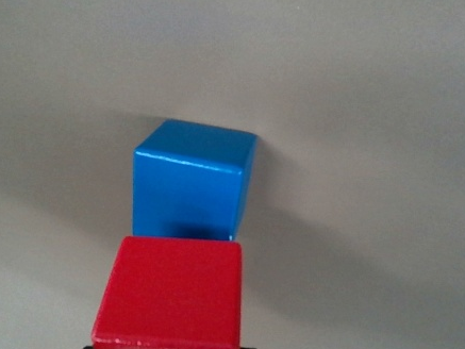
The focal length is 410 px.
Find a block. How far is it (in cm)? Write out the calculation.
Position in the image: (166, 333)
Edge pixels: (97, 318), (239, 327)
Span in the image = √((239 − 97)² + (327 − 318)²) = 142 px
Physical span ≈ 4.8 cm
Distance from the camera = focal length × physical span / span in the image = 410 × 4.8 / 142 = 13.9 cm
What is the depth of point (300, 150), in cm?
20.8
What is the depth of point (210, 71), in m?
0.199
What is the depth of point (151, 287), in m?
0.148
